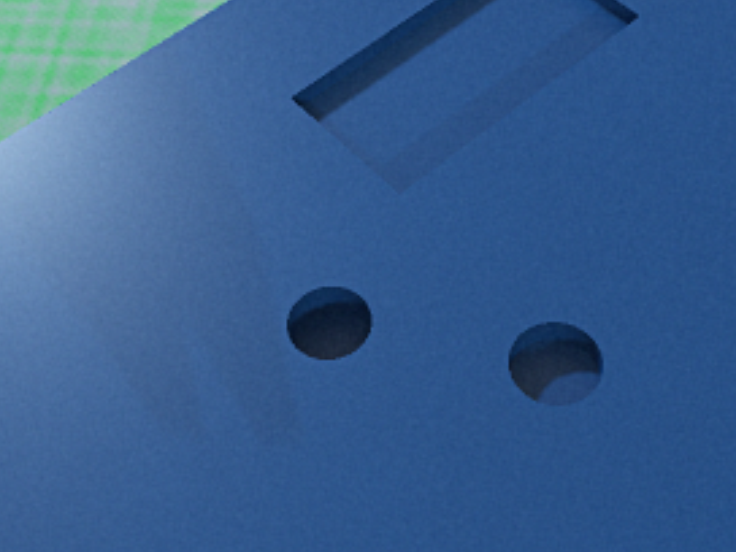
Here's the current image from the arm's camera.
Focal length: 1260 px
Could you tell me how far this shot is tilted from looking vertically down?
33°

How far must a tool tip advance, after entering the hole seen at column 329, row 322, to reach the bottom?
0.3 inches

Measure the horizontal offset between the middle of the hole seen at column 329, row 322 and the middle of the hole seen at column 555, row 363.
1.3 inches

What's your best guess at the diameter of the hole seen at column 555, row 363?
0.5 inches

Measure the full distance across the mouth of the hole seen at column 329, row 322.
0.5 inches

